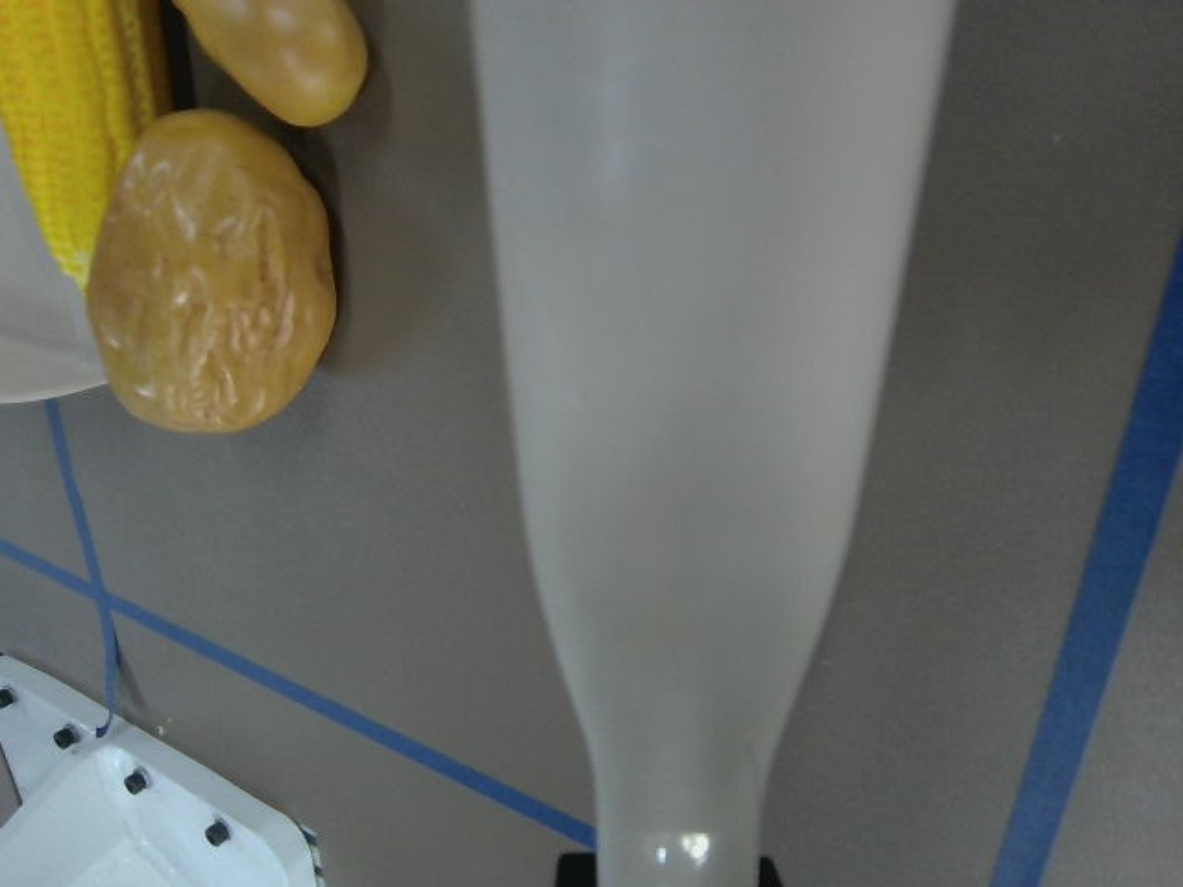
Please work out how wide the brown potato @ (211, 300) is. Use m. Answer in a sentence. In reality, the brown potato @ (211, 300) is 0.062 m wide.
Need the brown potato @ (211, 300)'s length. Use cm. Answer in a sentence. Along its longest axis, the brown potato @ (211, 300) measures 8.7 cm.
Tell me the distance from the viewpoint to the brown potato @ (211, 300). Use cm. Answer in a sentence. The brown potato @ (211, 300) is at a depth of 21.8 cm.
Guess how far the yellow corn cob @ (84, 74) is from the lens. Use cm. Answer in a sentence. The estimated depth of the yellow corn cob @ (84, 74) from the camera is 23.0 cm.
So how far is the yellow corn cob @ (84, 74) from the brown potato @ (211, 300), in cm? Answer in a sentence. The direct distance between the yellow corn cob @ (84, 74) and the brown potato @ (211, 300) works out to 7.6 cm.
